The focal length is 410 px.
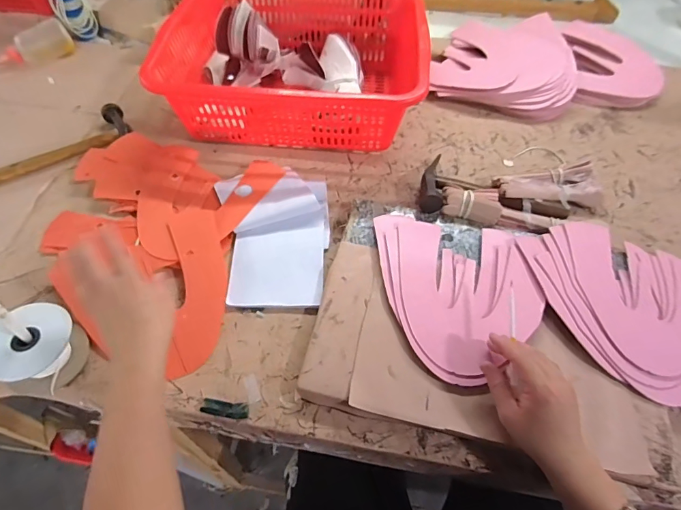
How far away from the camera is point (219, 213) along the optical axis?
0.594 m

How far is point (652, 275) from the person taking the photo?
557mm

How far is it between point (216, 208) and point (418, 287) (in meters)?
0.314

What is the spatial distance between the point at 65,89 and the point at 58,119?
0.239 ft

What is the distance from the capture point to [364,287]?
53.0cm

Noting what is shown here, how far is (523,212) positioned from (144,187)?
22.13 inches

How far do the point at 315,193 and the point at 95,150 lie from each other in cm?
37.1

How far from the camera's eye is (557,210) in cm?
61.4

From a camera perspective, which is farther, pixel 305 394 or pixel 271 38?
pixel 271 38

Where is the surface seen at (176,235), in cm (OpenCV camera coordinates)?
(-22.9, -2.7, 56.9)

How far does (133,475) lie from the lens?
0.349 metres

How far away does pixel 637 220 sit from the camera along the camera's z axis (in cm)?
64.1

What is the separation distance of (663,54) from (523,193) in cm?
64.2

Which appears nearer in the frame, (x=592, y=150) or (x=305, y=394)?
(x=305, y=394)

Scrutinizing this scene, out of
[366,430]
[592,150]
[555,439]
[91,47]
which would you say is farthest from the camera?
[91,47]

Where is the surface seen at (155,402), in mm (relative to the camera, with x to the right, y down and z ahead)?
(-178, 142, 386)

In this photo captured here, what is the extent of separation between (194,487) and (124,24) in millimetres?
1077

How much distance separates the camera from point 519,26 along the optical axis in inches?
32.63

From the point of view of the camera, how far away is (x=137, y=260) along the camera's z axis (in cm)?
54.6

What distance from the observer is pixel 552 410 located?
0.384 metres

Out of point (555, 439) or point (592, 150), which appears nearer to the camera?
point (555, 439)

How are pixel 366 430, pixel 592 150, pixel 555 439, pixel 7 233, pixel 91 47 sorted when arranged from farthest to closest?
pixel 91 47 > pixel 592 150 > pixel 7 233 > pixel 366 430 > pixel 555 439

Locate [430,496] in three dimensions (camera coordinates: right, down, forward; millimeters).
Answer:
(208, 562, 953)
